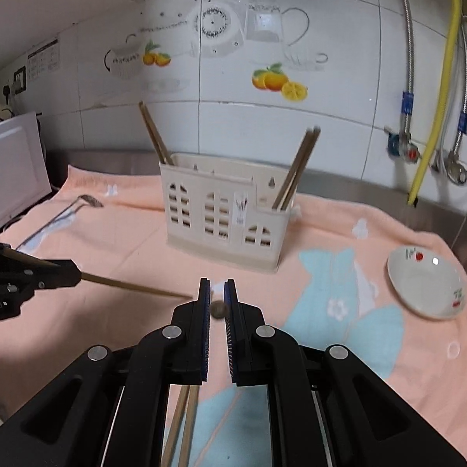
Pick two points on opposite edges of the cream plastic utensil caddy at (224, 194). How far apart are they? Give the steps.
True size ≈ 15.3 cm
Opposite edges: (214, 258), (230, 159)
Size in pixels = √((230 - 214)² + (258 - 159)²) = 100 px
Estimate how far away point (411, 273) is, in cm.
31.9
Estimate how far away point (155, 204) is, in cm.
48.9
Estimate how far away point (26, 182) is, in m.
0.470
